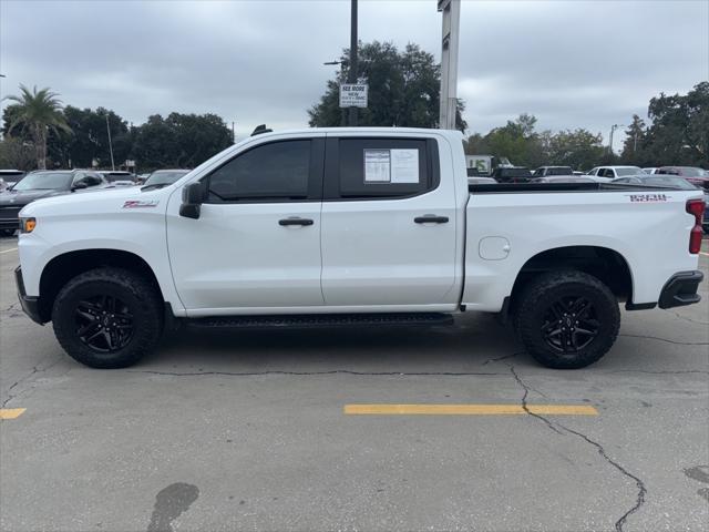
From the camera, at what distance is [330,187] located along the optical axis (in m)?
4.70

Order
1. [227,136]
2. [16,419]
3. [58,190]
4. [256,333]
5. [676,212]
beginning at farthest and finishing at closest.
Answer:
[227,136] → [58,190] → [256,333] → [676,212] → [16,419]

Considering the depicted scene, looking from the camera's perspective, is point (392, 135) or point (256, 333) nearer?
point (392, 135)

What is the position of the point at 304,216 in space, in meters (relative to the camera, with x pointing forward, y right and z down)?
(4.62, -0.40, -0.39)

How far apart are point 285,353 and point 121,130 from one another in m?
82.8

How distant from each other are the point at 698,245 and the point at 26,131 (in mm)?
58887

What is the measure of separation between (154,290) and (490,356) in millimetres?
3012

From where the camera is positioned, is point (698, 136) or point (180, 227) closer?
point (180, 227)

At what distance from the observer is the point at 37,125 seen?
152ft

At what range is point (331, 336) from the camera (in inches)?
231

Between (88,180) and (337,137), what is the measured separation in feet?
41.7

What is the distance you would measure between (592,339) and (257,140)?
3.22 metres

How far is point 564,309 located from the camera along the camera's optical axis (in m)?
4.82

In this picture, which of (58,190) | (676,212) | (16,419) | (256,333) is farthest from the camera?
(58,190)

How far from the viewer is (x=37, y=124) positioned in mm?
46281

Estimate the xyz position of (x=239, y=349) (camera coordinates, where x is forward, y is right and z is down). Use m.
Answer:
(5.46, -1.08, 0.79)

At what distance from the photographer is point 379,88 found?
1375 inches

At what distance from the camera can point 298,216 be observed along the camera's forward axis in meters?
4.61

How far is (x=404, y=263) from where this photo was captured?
4.73 metres

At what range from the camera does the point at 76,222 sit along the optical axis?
4.64 metres

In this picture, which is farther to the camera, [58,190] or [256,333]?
[58,190]

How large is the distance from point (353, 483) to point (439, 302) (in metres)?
2.07

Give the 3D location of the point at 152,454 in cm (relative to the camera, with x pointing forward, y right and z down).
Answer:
(346, -121, 113)
